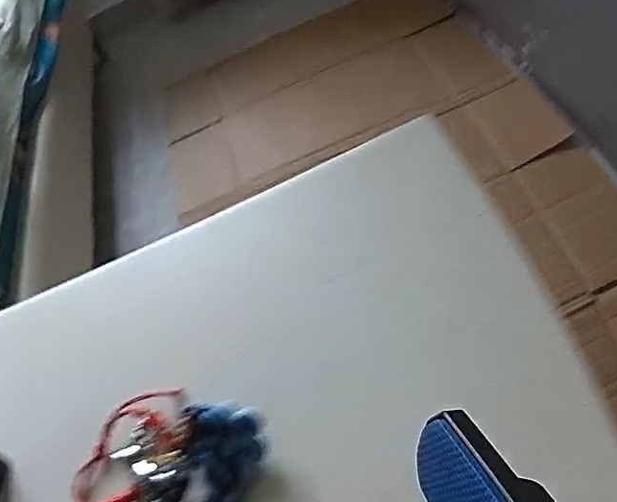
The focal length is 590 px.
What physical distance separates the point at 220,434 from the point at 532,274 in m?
0.15

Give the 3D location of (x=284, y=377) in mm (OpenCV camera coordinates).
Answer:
(-10, 59, 271)

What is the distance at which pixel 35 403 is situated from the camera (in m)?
0.31

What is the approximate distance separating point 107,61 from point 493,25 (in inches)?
43.54

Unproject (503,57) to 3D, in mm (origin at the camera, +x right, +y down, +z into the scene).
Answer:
(379, -352, 1027)

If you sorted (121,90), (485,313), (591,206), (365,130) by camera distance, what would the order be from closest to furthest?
(485,313) → (591,206) → (365,130) → (121,90)

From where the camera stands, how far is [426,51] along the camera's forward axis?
3.662 feet

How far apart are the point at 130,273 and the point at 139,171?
907 millimetres

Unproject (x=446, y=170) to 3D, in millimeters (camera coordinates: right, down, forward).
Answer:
(75, -42, 310)

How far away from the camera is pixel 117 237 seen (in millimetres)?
1090

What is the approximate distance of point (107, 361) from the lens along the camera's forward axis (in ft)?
1.02

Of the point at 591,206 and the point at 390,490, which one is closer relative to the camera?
the point at 390,490

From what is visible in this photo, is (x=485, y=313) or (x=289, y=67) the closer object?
(x=485, y=313)

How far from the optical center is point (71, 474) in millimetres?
272

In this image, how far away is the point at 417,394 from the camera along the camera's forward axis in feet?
0.80

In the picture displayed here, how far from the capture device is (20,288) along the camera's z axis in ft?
2.16

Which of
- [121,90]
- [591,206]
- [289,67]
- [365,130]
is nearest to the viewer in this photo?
[591,206]

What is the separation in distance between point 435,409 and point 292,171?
831 millimetres

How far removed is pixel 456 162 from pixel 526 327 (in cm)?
10.5

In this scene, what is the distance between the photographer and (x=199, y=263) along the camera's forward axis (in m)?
0.34

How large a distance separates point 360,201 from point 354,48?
0.97m

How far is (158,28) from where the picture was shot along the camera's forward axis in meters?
1.61

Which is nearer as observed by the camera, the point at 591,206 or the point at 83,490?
the point at 83,490
